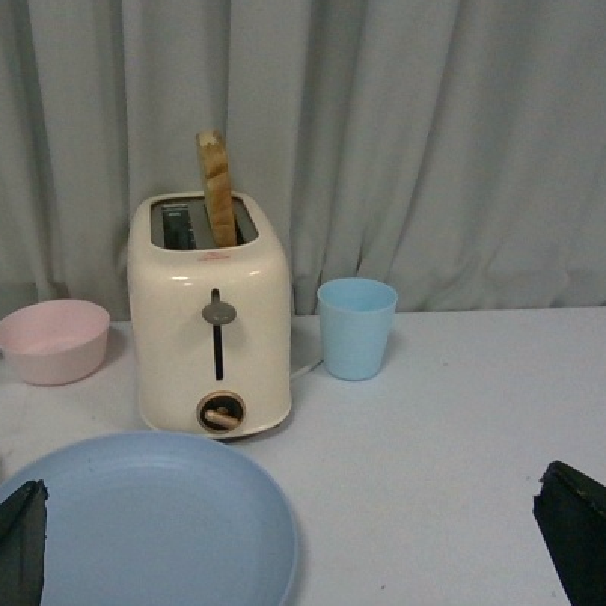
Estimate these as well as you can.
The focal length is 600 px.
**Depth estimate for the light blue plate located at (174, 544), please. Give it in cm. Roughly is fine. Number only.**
42

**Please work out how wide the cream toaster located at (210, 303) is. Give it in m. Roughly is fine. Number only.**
0.12

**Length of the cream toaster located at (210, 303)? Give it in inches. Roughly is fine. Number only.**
7

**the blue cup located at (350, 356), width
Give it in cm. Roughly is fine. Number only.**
7

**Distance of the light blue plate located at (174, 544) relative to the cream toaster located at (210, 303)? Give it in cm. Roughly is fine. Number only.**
17

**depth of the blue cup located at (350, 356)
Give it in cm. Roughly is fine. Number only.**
58

